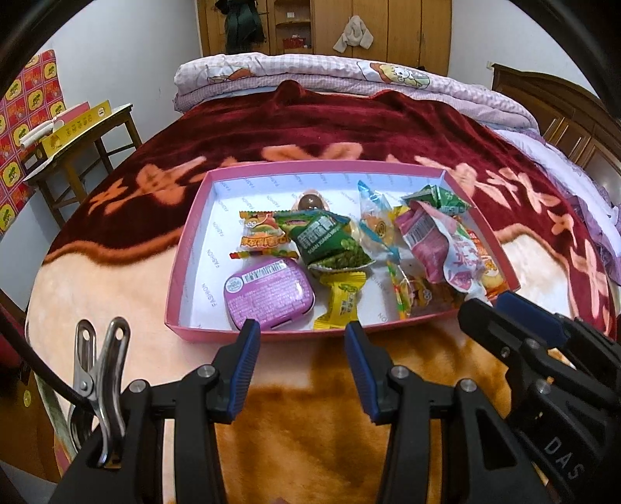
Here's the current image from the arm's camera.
From where this photo was taken, how far away is point (96, 281)?

188 millimetres

distance camera the pink tray at (186, 264)

171 millimetres

For point (380, 413) and the folded quilt at (349, 73), which is farther from the camera?

the folded quilt at (349, 73)

